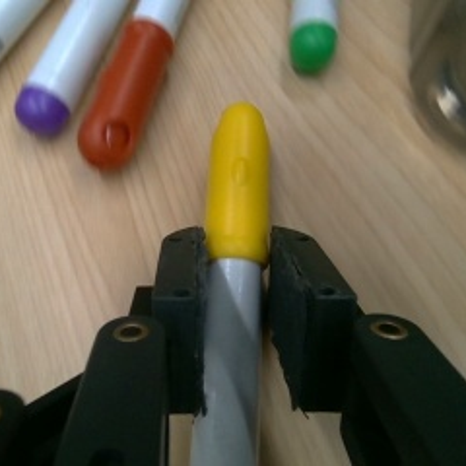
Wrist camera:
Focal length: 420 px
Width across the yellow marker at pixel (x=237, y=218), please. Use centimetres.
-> 1.4 centimetres.
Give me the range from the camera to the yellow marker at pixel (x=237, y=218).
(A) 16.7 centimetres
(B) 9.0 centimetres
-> B
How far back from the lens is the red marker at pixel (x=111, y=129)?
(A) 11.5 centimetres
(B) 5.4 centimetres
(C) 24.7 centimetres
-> A
